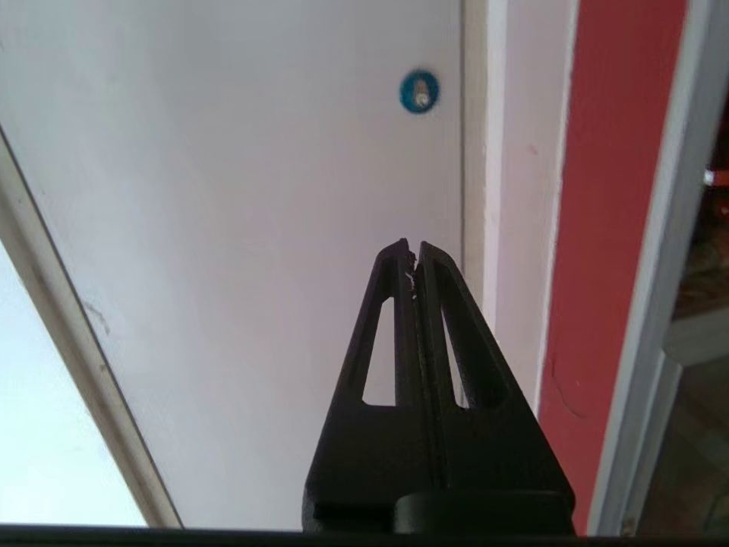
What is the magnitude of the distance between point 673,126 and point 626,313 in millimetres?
220

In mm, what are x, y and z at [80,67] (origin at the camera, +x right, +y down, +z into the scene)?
(-291, -211, 504)

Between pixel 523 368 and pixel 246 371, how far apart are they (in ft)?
1.421

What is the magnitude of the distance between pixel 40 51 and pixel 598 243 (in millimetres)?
645

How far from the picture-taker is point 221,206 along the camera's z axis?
0.598m

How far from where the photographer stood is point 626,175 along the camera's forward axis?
529mm

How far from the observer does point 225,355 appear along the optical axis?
26.95 inches

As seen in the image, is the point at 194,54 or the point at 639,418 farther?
the point at 639,418

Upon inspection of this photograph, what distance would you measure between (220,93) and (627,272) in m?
0.501

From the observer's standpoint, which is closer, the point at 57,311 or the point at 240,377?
the point at 57,311

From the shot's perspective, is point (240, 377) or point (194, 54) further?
point (240, 377)

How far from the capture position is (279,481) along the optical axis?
0.814 metres

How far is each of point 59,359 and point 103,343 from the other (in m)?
0.053

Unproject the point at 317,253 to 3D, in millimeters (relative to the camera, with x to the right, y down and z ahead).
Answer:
(-63, -27, 653)

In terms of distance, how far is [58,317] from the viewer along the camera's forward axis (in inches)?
23.27

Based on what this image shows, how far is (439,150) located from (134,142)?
36.2cm

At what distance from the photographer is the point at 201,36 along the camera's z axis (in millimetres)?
519

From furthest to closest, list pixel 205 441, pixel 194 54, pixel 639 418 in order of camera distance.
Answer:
pixel 205 441 → pixel 639 418 → pixel 194 54

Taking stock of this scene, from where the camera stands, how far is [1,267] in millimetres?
537

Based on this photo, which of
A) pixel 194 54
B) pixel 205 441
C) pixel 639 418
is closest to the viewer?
pixel 194 54

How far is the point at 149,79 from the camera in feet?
1.718

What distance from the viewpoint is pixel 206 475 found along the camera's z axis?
0.772m

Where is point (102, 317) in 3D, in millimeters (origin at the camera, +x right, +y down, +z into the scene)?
(-331, 56, 619)
